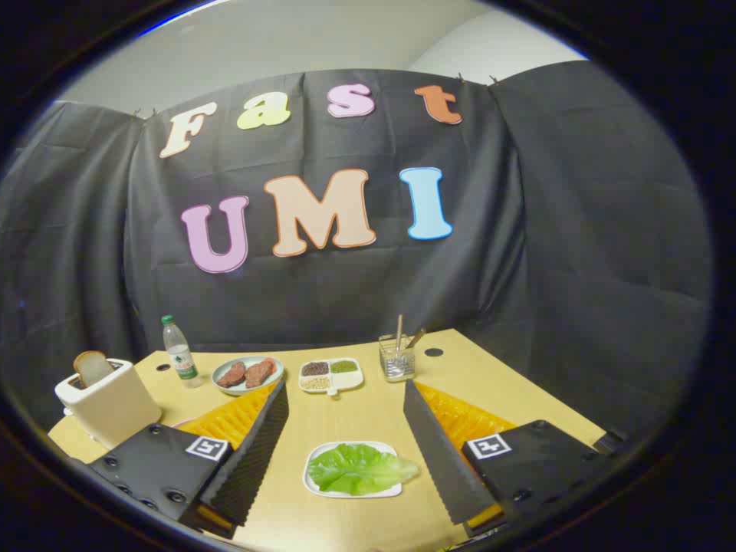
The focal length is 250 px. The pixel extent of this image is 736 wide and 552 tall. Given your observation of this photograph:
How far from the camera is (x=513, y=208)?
2.896 ft

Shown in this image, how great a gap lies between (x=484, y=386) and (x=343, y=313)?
0.606m

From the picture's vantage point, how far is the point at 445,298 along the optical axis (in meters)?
0.898

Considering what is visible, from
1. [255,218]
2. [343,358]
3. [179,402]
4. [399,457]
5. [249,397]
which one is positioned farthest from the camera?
[255,218]

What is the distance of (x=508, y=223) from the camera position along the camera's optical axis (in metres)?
0.886

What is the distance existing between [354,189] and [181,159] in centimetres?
82.4

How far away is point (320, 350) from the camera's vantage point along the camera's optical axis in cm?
80.0

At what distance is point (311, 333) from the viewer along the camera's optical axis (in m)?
0.953

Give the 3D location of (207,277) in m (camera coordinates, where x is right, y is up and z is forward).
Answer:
(-0.647, -0.002, 0.871)

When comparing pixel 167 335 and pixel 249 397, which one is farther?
pixel 167 335

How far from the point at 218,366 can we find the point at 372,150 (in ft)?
3.367

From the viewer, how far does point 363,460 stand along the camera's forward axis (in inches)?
11.19

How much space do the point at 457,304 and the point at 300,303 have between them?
59.6 cm

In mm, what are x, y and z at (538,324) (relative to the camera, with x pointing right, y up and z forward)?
(716, -221, 858)

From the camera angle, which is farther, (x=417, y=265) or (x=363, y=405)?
(x=417, y=265)

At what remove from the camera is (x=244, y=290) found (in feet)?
2.963

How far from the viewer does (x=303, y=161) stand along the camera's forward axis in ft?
2.788

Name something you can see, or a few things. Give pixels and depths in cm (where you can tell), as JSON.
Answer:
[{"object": "plastic bottle", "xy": [180, 352], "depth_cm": 49.4}, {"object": "leafy greens", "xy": [359, 468], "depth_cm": 26.7}, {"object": "white toaster", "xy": [109, 405]}, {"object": "table", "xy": [363, 414], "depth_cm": 45.0}, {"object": "small white tray", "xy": [313, 487]}]
